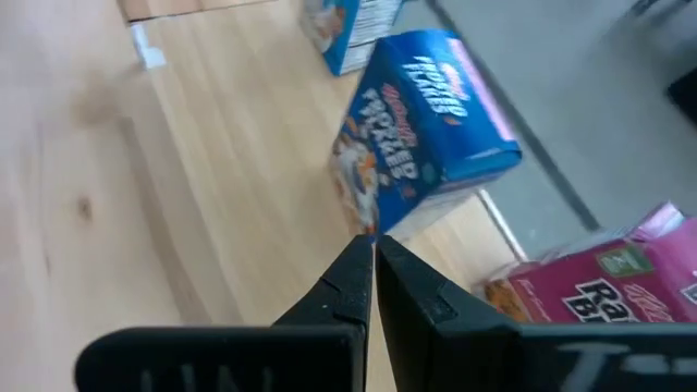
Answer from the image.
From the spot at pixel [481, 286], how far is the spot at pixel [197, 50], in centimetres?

27.4

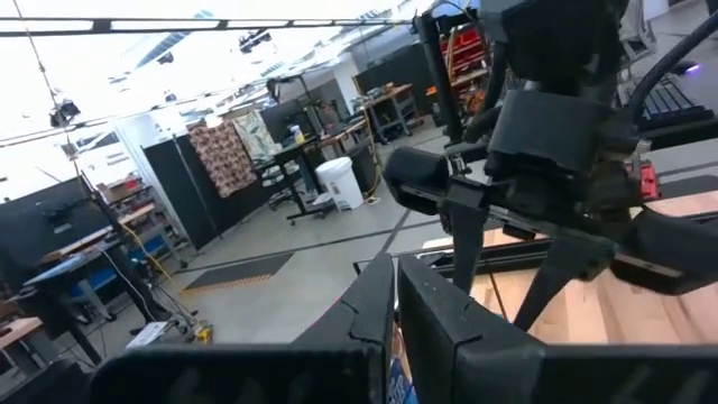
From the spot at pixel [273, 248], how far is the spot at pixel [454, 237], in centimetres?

426.6

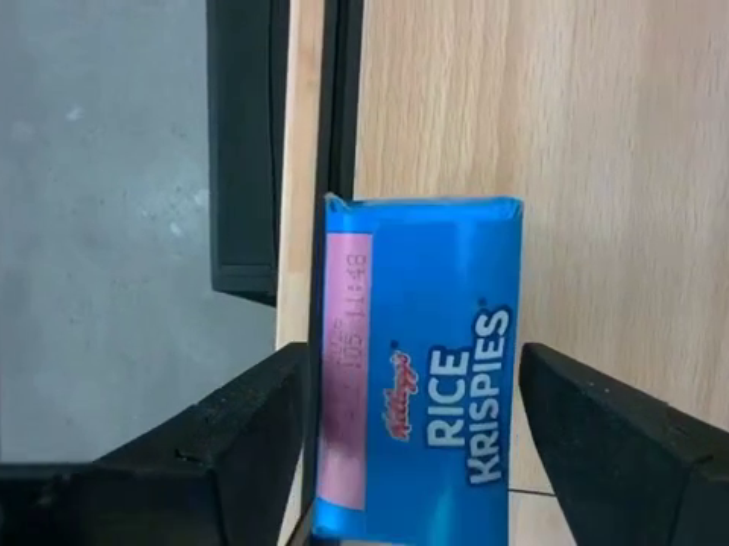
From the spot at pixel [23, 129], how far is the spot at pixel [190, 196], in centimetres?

47.3

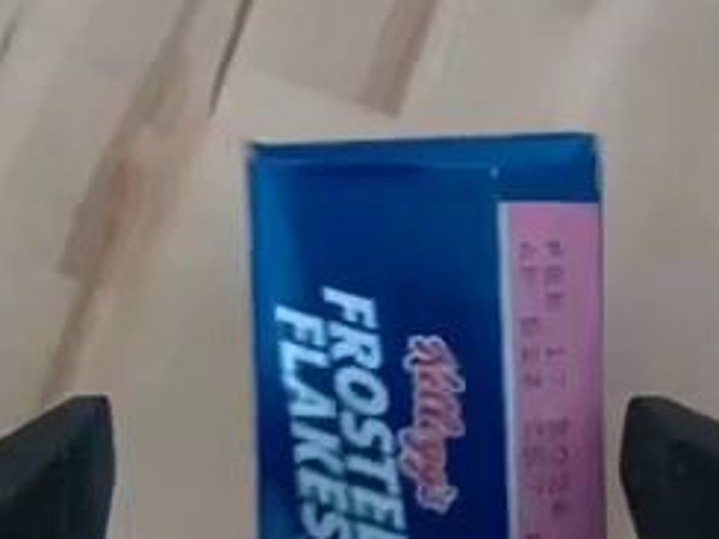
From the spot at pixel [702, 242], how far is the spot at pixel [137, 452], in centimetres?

14.4

